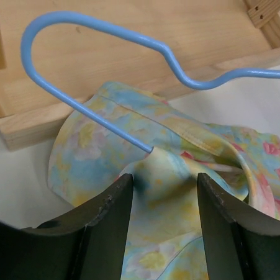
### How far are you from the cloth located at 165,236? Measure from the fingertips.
Approximately 1.8 inches

